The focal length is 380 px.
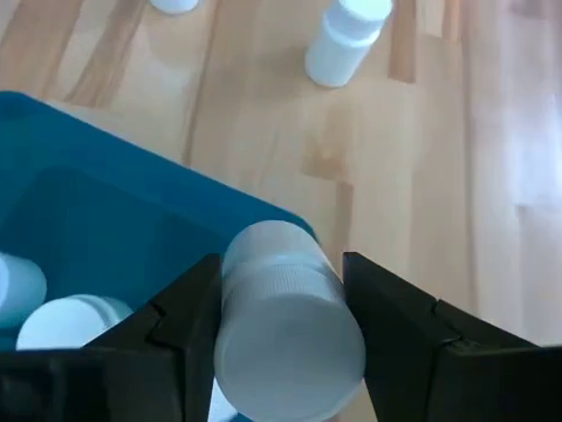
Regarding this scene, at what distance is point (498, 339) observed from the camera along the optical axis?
64 mm

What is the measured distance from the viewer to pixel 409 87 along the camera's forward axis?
0.30m

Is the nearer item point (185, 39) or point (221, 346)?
point (221, 346)

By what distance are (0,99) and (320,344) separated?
9.83 inches

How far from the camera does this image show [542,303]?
0.27 meters

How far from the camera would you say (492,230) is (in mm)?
282

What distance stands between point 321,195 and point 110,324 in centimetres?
15.9

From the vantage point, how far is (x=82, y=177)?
23.2cm

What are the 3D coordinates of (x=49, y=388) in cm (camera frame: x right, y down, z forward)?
(-2.1, 1.6, 3.3)

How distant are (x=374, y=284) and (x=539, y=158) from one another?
29.1cm

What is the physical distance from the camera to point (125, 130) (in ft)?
0.81

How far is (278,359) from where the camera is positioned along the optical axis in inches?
3.28

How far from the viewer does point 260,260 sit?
9.6cm

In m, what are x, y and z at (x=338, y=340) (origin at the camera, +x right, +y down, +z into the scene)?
(0.012, 0.028, 0.084)

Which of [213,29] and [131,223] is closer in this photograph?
[131,223]

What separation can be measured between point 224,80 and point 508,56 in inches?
9.59

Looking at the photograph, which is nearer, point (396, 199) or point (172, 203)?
point (172, 203)

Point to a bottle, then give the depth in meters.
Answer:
(286, 328), 0.082 meters
